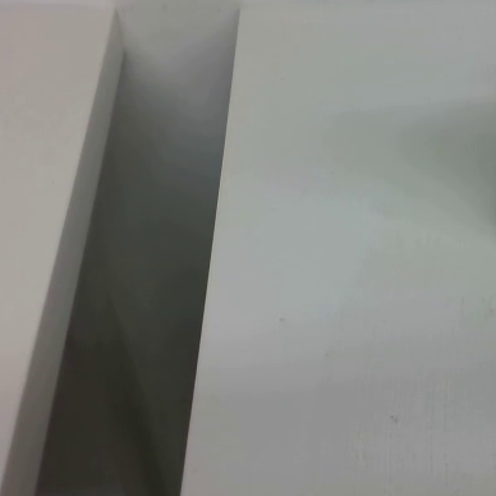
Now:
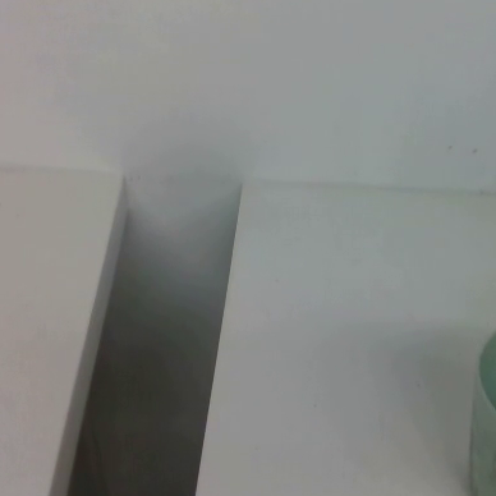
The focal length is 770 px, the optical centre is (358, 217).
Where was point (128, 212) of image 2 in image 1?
[124, 53]
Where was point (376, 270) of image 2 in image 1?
[387, 66]
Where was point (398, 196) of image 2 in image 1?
[405, 7]
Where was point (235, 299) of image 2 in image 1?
[241, 98]
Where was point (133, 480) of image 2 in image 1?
[162, 363]
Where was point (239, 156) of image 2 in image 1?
out of view
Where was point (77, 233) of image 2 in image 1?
[70, 57]
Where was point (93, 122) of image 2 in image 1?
out of view
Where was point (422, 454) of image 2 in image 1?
[449, 204]
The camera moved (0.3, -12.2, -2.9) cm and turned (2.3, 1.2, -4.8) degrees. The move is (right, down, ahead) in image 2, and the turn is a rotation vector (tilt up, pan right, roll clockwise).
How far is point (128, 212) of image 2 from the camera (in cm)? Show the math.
In image 1: (124, 53)
Lens distortion: small
Without the rotation = (124, 53) rotated by (-2.3, -1.2, 4.8) degrees = (122, 65)
Parallax in y = 65 - 212 = -147 px
Pixels from centre = 65 - 217 = -152 px
Depth = (focal length × move down - pixels from centre × move ahead) / parallax = (770 × (-12.2) - (-152) × (-2.9)) / (-147) = (-9394 - 440.8) / (-147) = -9834.8 / (-147) = 66.9 cm
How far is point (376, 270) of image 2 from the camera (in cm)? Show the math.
In image 1: (387, 66)
Lens distortion: small
Without the rotation = (387, 66) rotated by (-2.3, -1.2, 4.8) degrees = (382, 100)
Parallax in y = 100 - 270 = -170 px
Pixels from centre = 100 - 217 = -117 px
Depth = (focal length × move down - pixels from centre × move ahead) / parallax = (770 × (-12.2) - (-117) × (-2.9)) / (-170) = (-9394 - 339.3) / (-170) = -9733.3 / (-170) = 57.3 cm
